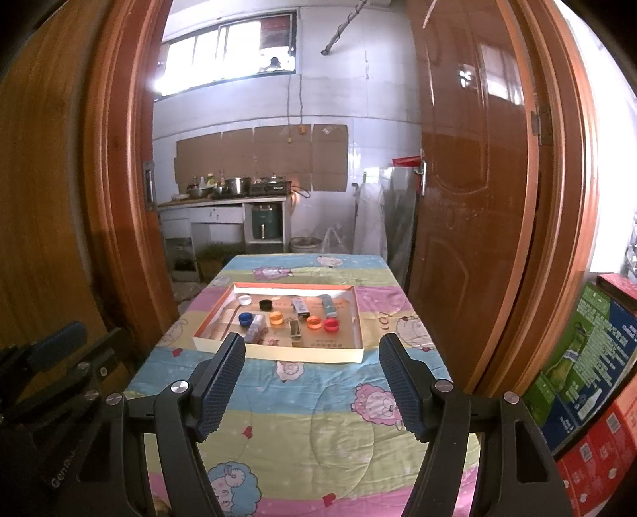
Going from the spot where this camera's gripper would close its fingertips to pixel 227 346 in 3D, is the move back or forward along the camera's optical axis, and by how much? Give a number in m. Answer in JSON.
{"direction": "back", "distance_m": 0.029}

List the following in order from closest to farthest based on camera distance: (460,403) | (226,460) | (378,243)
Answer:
(460,403), (226,460), (378,243)

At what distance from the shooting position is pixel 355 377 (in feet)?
1.166

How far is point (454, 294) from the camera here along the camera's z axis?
2.607 ft

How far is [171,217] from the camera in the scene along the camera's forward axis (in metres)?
1.876

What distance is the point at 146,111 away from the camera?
0.315 m

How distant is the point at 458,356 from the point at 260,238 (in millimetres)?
1728

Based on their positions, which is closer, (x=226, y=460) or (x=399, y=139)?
(x=226, y=460)

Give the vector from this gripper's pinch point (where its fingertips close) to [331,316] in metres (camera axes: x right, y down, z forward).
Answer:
(0.034, 0.054, 0.371)

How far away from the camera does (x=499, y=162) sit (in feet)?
1.556

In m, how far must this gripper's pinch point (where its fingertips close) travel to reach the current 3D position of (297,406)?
0.234

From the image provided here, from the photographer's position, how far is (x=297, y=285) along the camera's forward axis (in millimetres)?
583

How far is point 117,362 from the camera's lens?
0.101m

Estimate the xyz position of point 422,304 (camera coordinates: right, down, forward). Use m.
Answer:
(0.543, 0.164, 1.146)

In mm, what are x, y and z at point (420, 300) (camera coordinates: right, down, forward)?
(549, 144, 1186)

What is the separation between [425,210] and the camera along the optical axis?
111.9 cm

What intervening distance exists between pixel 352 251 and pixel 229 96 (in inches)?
77.66

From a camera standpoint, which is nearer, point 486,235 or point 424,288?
point 486,235

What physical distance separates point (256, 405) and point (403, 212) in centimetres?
172.4

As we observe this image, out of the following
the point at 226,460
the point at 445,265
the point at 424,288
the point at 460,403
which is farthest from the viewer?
the point at 424,288

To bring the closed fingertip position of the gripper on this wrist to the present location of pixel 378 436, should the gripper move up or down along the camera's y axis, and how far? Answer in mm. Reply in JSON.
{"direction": "down", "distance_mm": 173}

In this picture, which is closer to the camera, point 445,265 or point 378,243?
point 445,265

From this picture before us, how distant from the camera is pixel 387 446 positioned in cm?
24.0

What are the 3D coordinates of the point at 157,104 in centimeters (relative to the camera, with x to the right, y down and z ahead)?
(-179.0, -191.1, 187.5)

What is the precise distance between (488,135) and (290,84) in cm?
209.7

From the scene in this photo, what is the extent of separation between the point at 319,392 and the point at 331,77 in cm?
253.9
